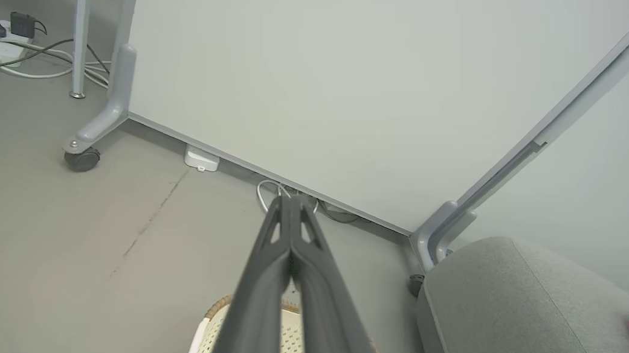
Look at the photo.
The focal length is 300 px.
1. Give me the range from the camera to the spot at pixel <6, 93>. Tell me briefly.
67.5 cm, roughly.
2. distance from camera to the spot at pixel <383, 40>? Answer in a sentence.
It's 65.3 cm away.
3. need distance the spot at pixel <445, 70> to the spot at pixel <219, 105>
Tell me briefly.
Close to 54.4 cm.
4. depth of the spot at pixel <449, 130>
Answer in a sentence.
That's 77.2 cm.
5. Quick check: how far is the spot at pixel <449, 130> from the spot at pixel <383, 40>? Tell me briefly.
approx 28.9 cm
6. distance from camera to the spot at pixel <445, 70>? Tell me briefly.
Approximately 68.9 cm.
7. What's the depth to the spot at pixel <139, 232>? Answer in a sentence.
It's about 58.6 cm away.
